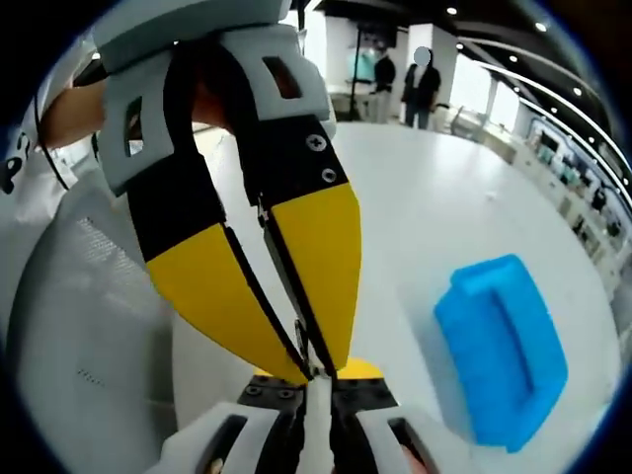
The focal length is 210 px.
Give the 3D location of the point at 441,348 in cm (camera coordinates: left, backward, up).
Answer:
(-11.3, -15.4, -8.9)

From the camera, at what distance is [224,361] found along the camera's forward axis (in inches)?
5.70

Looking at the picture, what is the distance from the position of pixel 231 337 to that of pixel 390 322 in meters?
0.162

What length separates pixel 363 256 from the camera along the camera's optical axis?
0.736ft

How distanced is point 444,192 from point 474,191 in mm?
107

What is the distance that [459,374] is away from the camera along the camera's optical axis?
126 millimetres

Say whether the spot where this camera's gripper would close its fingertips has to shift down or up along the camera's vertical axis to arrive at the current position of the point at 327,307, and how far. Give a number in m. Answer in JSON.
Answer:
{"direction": "up", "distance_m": 0.048}

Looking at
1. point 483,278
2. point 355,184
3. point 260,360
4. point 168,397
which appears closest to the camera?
point 260,360

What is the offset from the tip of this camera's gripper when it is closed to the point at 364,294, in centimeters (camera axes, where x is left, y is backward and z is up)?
(-4.0, -6.8, 2.0)

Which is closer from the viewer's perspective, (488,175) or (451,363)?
(451,363)

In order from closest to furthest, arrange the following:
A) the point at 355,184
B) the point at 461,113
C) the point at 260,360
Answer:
the point at 260,360 < the point at 355,184 < the point at 461,113

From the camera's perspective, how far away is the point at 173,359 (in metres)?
0.137

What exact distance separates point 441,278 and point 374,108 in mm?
2243

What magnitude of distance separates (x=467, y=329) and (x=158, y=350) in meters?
0.276

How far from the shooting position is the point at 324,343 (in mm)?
52

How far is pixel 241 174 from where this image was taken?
346mm

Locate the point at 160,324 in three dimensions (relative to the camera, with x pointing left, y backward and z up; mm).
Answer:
(162, -158, -75)

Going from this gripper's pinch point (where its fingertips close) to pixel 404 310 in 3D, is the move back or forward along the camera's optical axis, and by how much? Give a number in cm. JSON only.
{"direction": "forward", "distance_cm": 5.6}

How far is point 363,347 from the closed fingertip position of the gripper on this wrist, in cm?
5.1

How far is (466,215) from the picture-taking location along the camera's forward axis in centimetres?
28.7

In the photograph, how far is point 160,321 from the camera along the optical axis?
160 millimetres

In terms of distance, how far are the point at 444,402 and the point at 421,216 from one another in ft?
0.793

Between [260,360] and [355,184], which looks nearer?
[260,360]

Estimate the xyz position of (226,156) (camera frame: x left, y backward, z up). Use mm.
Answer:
(211, -408, 215)

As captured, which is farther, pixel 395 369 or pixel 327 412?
pixel 395 369

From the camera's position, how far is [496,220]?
28.7cm

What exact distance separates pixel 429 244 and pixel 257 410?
25.4cm
